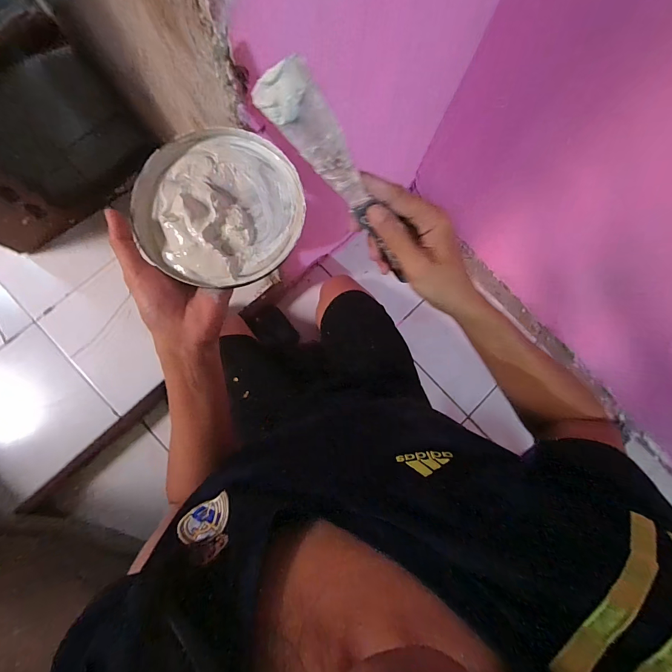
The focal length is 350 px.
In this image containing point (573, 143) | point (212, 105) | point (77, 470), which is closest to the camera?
point (212, 105)

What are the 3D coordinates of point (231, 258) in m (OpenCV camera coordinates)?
(-0.095, -0.071, 0.318)

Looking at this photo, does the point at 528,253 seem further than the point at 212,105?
Yes

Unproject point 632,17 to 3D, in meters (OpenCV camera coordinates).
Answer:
(0.430, -0.462, 0.507)

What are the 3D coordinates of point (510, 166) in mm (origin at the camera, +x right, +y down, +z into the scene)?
(416, -406, 836)

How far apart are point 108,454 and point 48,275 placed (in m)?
0.443

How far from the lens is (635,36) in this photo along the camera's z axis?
511 millimetres

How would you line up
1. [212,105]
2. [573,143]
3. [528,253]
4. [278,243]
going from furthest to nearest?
[528,253], [573,143], [212,105], [278,243]

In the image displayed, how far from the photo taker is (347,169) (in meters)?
0.267

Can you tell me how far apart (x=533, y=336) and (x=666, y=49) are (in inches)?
26.00

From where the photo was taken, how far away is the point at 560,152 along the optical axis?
725mm

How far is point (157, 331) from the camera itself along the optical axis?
29.6 cm

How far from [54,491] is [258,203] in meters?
0.836

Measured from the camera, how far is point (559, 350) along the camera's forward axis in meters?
0.984

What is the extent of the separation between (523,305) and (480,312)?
77.4 centimetres

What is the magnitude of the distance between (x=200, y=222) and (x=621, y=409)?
1160mm

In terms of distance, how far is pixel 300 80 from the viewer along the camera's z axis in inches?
8.83

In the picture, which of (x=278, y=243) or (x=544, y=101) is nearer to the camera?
(x=278, y=243)

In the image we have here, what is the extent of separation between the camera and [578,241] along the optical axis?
2.611 feet

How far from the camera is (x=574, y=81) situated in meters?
0.631

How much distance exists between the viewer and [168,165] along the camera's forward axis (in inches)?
12.75

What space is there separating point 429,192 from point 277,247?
32.64 inches

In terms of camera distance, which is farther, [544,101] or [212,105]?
[544,101]
